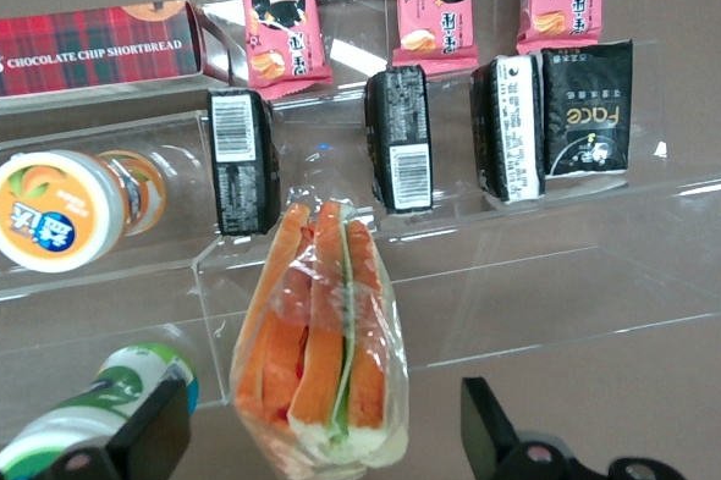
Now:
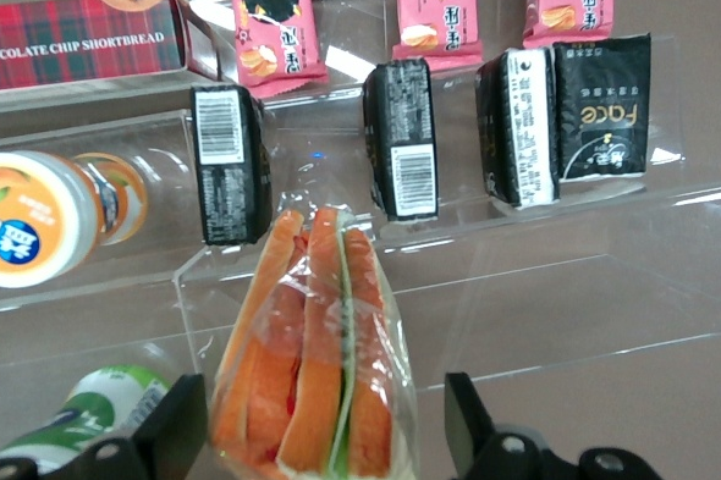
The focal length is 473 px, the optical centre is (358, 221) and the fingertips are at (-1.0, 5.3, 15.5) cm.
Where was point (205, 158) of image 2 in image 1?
[221, 156]
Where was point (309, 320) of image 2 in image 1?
[315, 298]
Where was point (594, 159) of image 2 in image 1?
[579, 157]
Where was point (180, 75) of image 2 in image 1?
[196, 78]
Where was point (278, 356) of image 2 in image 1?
[289, 325]
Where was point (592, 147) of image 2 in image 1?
[576, 145]
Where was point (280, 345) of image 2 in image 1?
[291, 316]
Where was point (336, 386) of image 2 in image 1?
[338, 354]
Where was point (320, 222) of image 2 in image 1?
[325, 215]
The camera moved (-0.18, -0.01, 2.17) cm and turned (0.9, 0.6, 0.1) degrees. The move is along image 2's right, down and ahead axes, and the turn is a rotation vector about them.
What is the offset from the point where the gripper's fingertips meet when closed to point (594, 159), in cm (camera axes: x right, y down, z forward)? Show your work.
Match in image 1: (579, 157)
Lens distortion: small
With the camera's turn undone = (579, 157) rotated by (-0.9, -0.6, -0.1) degrees = (572, 164)
Parallax in x = 572 − 594 = -22 px
Pixels from centre = 572 − 358 = 214 px
Depth = (focal length × move right − pixels from centre × move ahead) ÷ parallax = (473 × (-0.18) − 214 × 2.17) ÷ (-22) = (-85.14 − 464.38) ÷ (-22) = -549.52 ÷ (-22) = 25.0 cm
Right of the camera = (x − centre x) × depth ÷ focal length = (594 − 358) × 25.0 ÷ 473 = 12.5 cm
Down from the camera = (y − centre y) × depth ÷ focal length = (159 − 221) × 25.0 ÷ 473 = -3.3 cm
Offset = (right, down, depth) − fingertips = (12.5, -3.3, 25.0) − (-1.0, 5.3, 15.5) = (13.5, -8.6, 9.5) cm
Between the fingers? no
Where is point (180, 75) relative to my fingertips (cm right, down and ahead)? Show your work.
Match in image 1: (196, 78)
Lens distortion: small
With the camera's turn undone = (196, 78) rotated by (-0.9, -0.6, -0.1) degrees = (191, 86)
Parallax in x = 191 − 180 = 11 px
Pixels from centre = 191 − 358 = -167 px
Depth = (focal length × move right − pixels from centre × move ahead) ÷ parallax = (473 × (-0.18) − (-167) × 2.17) ÷ 11 = (-85.14 − (-362.39)) ÷ 11 = 277.25 ÷ 11 = 25.2 cm
Right of the camera ≈ -9.6 cm
Down from the camera ≈ -7.9 cm
Offset = (right, down, depth) − fingertips = (-9.6, -7.9, 25.2) − (-1.0, 5.3, 15.5) = (-8.6, -13.2, 9.7) cm
Between the fingers? no
